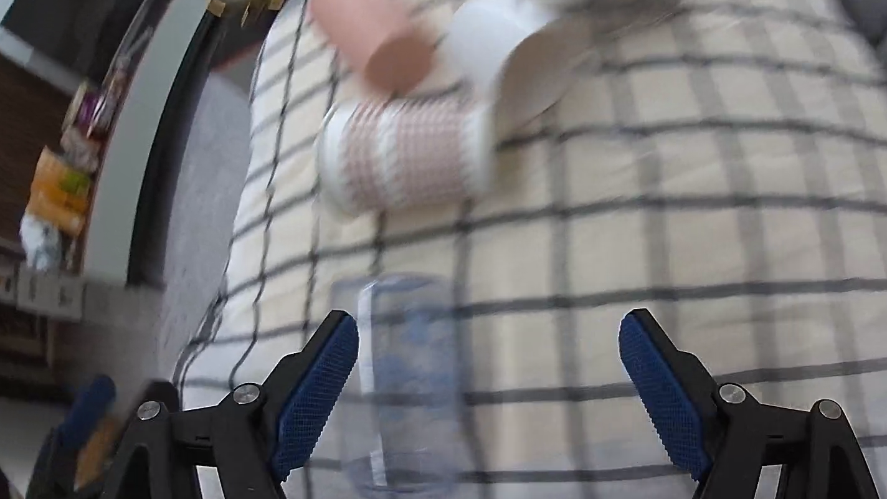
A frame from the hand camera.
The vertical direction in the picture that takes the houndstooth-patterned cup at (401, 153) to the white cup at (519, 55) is up.
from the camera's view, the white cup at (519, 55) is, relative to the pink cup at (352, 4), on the right.
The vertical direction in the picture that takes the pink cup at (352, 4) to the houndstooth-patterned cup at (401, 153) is down.
